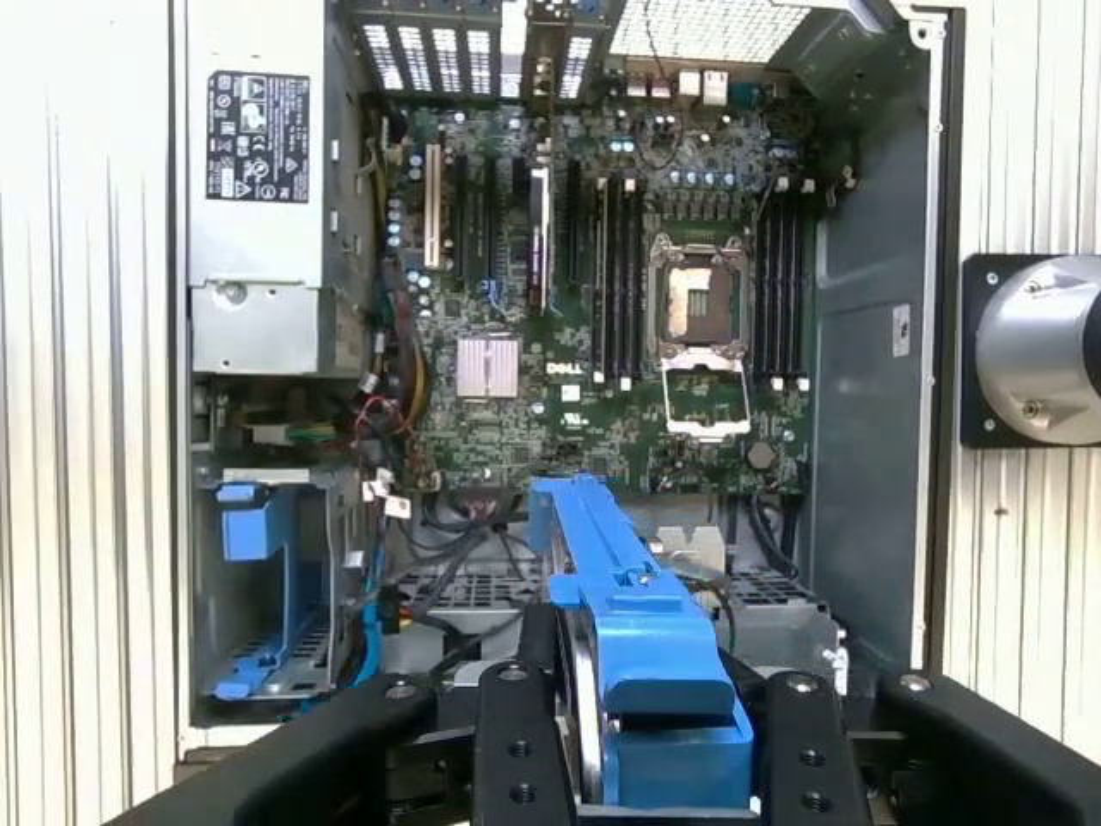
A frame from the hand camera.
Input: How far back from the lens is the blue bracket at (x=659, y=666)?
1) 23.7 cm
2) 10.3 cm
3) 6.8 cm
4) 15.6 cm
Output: 2
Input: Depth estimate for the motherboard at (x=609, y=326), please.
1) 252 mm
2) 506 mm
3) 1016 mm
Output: 2
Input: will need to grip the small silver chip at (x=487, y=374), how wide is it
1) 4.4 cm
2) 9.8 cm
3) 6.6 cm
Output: 1
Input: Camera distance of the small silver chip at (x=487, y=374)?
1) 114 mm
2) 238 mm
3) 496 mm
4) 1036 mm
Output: 3
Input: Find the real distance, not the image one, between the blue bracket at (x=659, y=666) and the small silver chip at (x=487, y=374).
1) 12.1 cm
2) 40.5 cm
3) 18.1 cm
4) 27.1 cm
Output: 2
